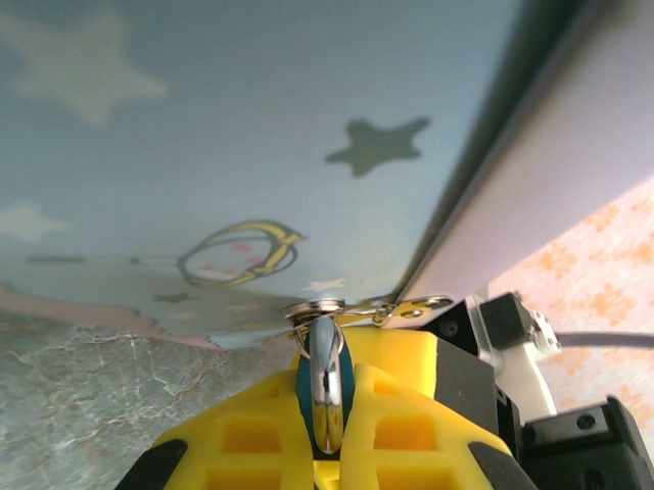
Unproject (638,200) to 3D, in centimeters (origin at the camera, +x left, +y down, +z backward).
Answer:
(-47.1, -6.8, -59.2)

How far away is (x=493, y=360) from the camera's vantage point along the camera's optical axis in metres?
0.173

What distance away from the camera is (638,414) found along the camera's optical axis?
0.520 meters

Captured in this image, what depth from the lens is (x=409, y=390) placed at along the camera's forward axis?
0.260 feet

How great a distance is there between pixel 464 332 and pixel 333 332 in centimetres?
12.8

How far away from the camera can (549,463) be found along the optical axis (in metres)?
0.127

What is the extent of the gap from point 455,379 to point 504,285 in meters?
0.605

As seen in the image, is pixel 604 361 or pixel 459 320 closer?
pixel 459 320

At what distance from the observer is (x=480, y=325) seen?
0.608ft

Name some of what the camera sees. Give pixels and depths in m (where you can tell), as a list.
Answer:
- small teal padlock [324,413]: 0.070 m
- tin box [255,133]

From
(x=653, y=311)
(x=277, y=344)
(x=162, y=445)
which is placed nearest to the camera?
(x=162, y=445)

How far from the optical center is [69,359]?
13.2cm

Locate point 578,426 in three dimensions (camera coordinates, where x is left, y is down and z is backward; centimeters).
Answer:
(-8.5, 6.0, -13.2)

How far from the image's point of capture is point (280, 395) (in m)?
0.079

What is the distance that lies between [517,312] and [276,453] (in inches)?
5.99

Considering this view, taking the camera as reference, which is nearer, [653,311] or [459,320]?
[459,320]

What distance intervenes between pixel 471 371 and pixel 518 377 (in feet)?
0.199

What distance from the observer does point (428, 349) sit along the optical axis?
0.373ft
